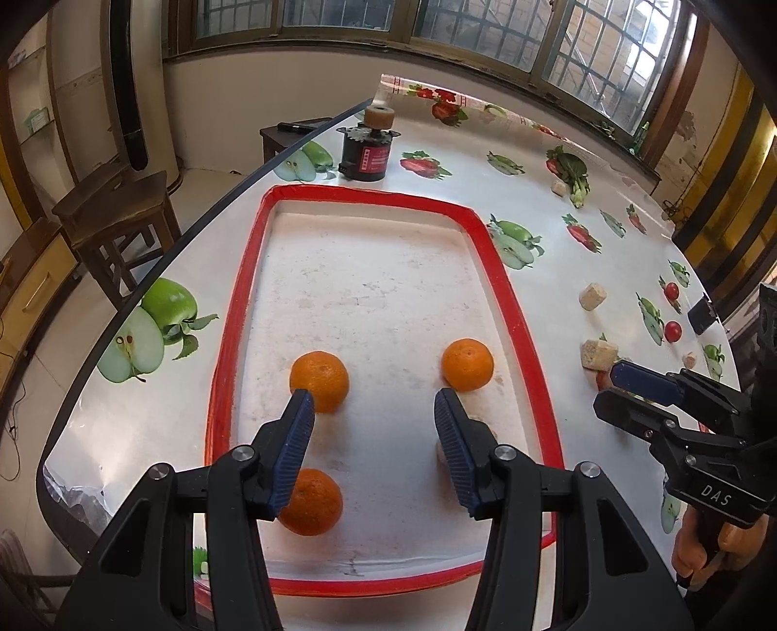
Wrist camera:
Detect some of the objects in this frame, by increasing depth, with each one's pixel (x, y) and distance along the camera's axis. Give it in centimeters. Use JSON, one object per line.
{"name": "orange fruit", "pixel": [315, 506], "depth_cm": 11.8}
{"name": "white tray red rim", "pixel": [221, 401], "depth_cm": 14.5}
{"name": "orange fruit", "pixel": [321, 373], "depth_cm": 15.9}
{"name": "orange fruit", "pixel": [467, 364], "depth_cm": 17.9}
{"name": "beige food cube", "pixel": [598, 355], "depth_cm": 21.3}
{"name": "beige food cube", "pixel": [594, 294], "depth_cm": 25.8}
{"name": "dark wooden stool", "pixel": [275, 141], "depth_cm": 96.2}

